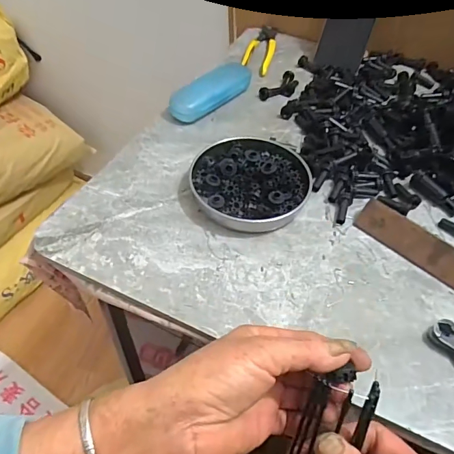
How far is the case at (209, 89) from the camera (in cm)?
61.2
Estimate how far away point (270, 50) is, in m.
0.714
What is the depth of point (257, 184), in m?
0.485
